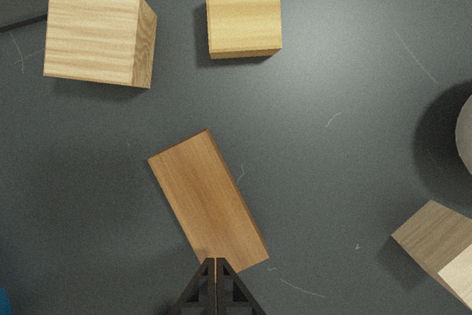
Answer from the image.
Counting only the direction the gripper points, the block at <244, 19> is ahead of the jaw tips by 1.6 cm.
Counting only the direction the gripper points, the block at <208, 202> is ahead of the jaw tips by 2.5 cm.
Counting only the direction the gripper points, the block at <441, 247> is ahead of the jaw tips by 1.0 cm.
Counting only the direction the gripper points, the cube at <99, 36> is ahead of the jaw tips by 0.6 cm.
